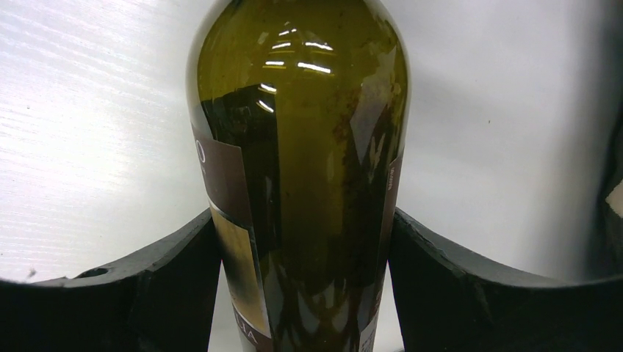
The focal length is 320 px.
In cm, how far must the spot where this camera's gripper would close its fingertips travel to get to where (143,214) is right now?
9.3

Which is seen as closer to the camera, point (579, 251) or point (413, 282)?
point (413, 282)

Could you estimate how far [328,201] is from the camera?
0.089 m

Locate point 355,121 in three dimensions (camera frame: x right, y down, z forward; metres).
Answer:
(0.012, -0.014, 0.081)

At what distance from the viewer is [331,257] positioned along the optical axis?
9.9 cm

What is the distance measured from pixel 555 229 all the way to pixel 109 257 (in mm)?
406

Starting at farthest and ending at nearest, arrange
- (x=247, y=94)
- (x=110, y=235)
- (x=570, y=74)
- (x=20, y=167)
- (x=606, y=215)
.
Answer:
(x=606, y=215), (x=570, y=74), (x=110, y=235), (x=20, y=167), (x=247, y=94)

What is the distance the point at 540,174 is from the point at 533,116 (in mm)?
61

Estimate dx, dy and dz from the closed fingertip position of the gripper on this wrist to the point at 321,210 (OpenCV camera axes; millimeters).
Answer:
(5, -7, -59)

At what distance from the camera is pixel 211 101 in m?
0.082

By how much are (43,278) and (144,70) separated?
118 mm

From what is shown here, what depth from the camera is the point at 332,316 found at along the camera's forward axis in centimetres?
10.9

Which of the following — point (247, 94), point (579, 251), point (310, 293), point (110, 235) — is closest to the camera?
point (247, 94)

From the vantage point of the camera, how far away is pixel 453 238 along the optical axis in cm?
27.6

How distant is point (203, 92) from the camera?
0.275ft

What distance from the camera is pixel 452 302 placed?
7.7 centimetres

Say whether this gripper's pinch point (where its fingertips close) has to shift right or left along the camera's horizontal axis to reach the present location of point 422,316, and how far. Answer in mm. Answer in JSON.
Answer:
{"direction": "right", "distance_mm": 36}

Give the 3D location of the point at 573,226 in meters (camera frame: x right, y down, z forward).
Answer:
(0.291, 0.055, 0.348)

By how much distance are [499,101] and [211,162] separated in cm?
25.7

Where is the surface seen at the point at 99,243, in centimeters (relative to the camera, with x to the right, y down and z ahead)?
(-11.2, 3.5, 16.8)

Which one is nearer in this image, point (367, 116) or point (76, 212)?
point (367, 116)

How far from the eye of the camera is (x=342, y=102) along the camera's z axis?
0.255 feet

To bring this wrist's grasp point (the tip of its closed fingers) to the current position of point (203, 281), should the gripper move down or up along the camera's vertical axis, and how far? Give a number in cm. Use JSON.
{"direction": "down", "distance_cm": 1.9}

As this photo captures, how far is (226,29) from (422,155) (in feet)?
0.632

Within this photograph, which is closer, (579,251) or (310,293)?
(310,293)

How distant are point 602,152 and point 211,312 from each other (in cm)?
41.9

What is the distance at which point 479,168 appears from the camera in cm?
26.8
